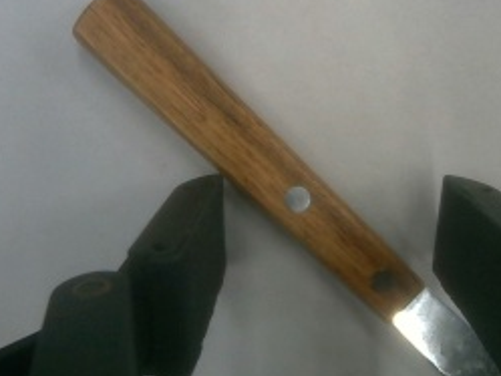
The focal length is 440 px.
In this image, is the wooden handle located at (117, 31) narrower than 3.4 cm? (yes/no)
yes
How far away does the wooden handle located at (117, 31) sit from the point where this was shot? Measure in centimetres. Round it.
9 cm from the camera.
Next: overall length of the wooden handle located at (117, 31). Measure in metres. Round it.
0.10 m, roughly.
